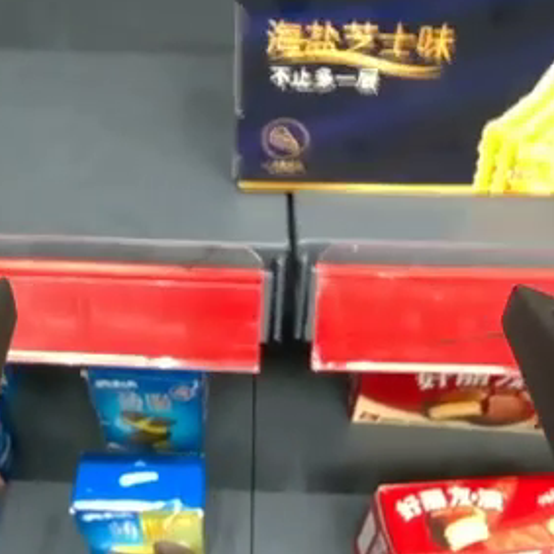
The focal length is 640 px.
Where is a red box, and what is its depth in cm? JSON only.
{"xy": [466, 539], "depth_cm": 46.1}
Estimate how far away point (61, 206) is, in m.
0.249
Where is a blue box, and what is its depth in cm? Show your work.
Pixel: (136, 507)
Edges: (71, 512), (202, 512)
Span in the image = 202 - 71 = 131 px
Physical span ~ 9.6 cm
Distance from the camera = focal length * physical span / span in the image = 640 * 9.6 / 131 = 46.9 cm
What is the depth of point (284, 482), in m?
0.601
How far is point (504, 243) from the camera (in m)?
0.232
